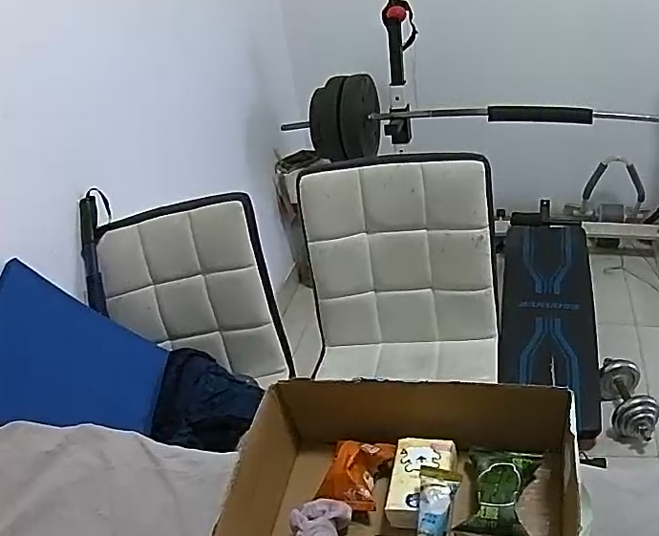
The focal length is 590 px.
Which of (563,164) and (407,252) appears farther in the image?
(563,164)

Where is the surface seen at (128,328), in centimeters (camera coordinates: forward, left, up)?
(120.7, 43.2, -10.5)

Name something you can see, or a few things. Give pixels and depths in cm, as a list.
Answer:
- open cardboard box [248, 494]: 58.2 cm
- bench [549, 322]: 165.9 cm
- orange packet [353, 472]: 60.8 cm
- cream tissue pack [420, 480]: 55.2 cm
- green packet [501, 494]: 52.9 cm

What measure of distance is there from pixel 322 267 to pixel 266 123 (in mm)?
1052

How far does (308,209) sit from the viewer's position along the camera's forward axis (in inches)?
48.55

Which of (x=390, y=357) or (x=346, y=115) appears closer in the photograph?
(x=390, y=357)

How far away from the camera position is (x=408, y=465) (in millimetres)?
597

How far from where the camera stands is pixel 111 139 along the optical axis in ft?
4.383

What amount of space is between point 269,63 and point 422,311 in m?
1.299

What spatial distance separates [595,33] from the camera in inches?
73.40

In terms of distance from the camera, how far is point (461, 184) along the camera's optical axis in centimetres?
113.9

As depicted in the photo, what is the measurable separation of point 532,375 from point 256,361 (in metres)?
0.757

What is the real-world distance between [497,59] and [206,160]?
42.47 inches

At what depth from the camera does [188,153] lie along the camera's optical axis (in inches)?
65.65

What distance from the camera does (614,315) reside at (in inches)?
73.67

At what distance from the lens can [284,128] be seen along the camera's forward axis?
6.860 ft

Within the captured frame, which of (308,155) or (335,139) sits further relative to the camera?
(308,155)

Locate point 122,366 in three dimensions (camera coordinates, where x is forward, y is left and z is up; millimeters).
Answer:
(1170, 437, -178)
